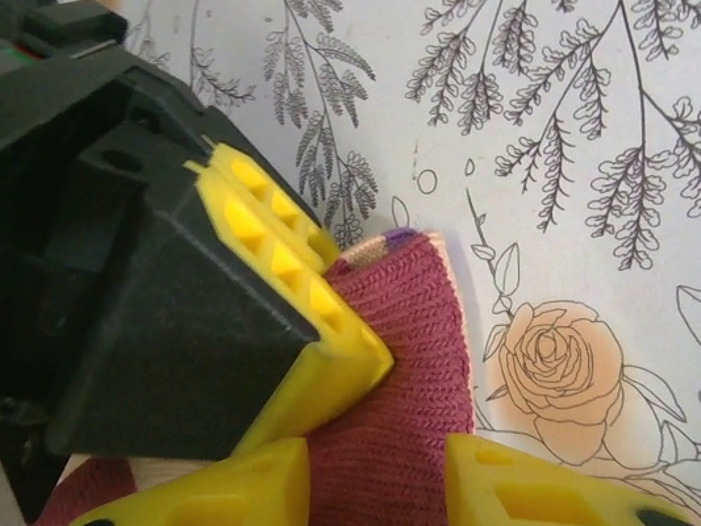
Is it the point at (34,516) or the point at (396,305) that's farther from the camera? Answer in a sentence.
Of the pair the point at (34,516) and the point at (396,305), the one farther out is the point at (34,516).
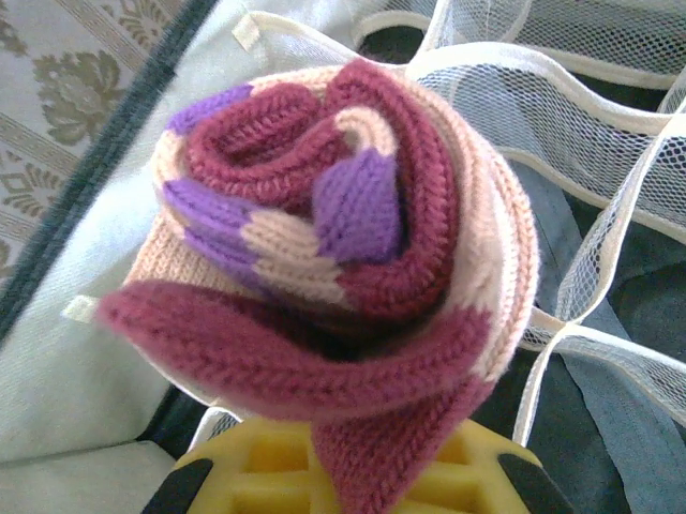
Is it the point at (202,73) or the point at (265,109) that's farther from the camera? Answer in a sentence.
Of the pair the point at (202,73) and the point at (265,109), the one farther out is the point at (202,73).
